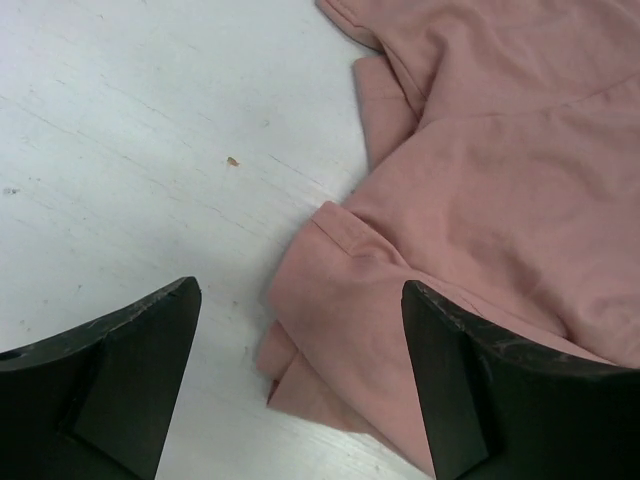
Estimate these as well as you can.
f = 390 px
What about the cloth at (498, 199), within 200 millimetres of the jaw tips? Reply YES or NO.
YES
